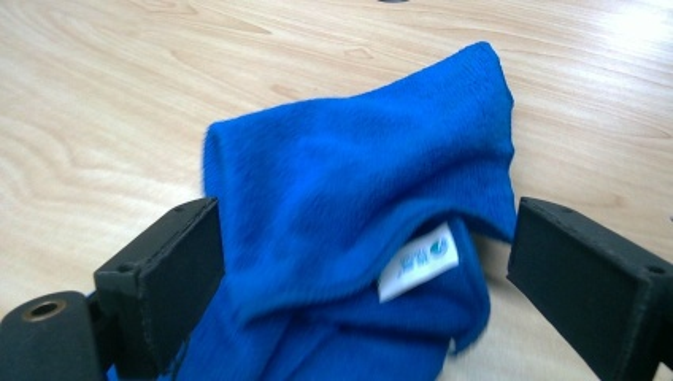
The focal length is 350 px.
Q: How far does the blue cloth lie from the point of view of this shot (meters)? A rough figure will do.
A: 0.14 meters
Q: Please, the length of the small white label (meters)? A rough figure will do.
A: 0.03 meters
Q: i need the depth for the small white label
Use meters. A rough figure will do.
A: 0.13 meters
